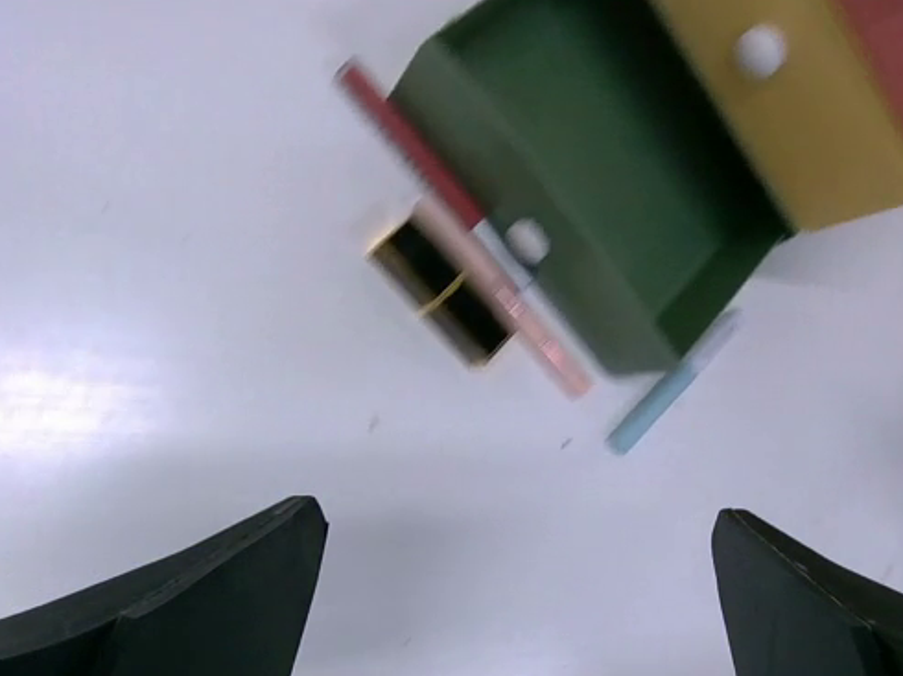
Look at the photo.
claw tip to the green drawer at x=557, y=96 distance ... 31.2 cm
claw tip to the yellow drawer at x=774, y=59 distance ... 26.4 cm
